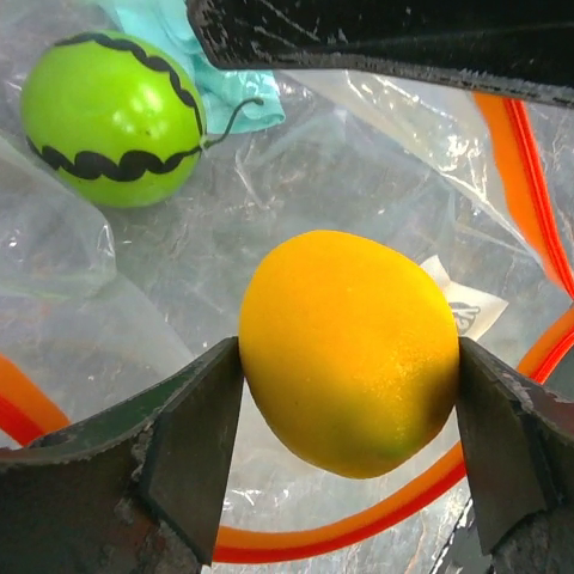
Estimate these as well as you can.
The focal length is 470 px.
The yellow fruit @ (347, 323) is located 3.2 centimetres from the end effector's fingertips.
